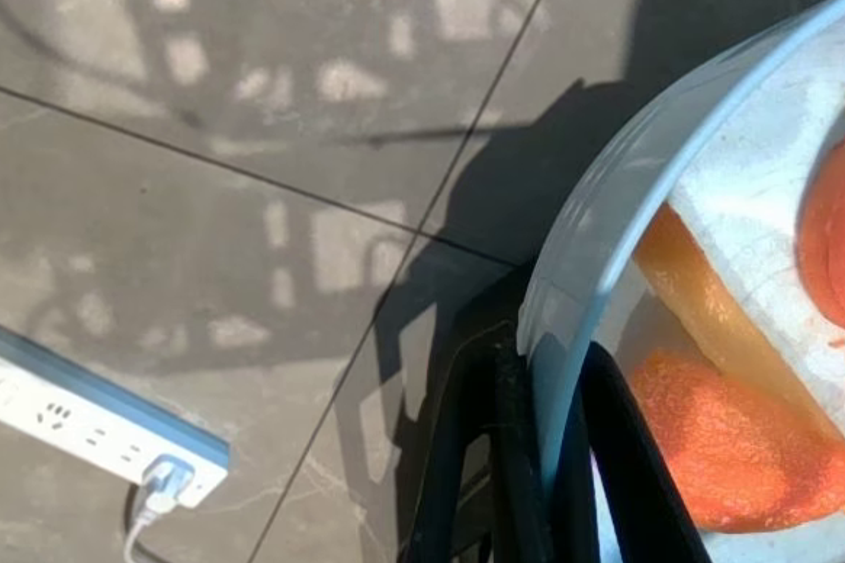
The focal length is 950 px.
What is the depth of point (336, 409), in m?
0.761
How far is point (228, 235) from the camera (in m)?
0.648
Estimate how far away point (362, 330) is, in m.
0.714
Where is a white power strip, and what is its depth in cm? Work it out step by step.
Pixel: (19, 383)
Endpoints: (72, 452), (106, 380)
Size in pixels = √((106 − 72)² + (452 − 380)²) = 80 px
True size ≈ 6.0 cm
Depth = focal length × true size / size in pixels = 950 × 6.0 / 80 = 71.2 cm
